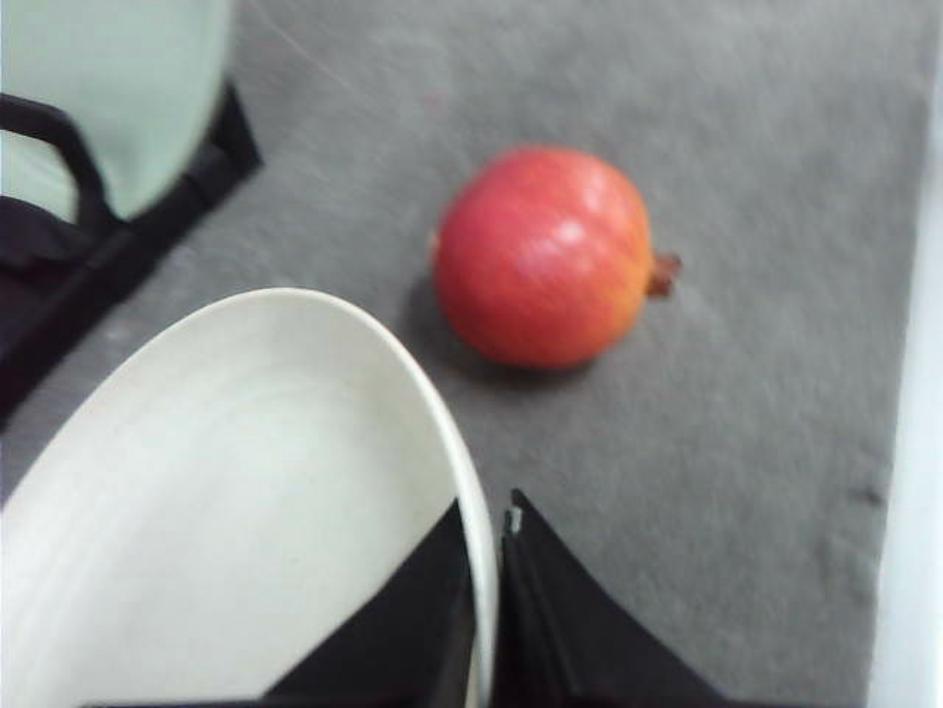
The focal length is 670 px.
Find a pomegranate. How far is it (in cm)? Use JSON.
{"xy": [548, 269], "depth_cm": 22.0}
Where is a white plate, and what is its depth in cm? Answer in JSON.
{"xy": [254, 472], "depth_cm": 19.9}
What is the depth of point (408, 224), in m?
0.335
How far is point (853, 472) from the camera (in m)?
0.243
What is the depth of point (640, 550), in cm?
23.8
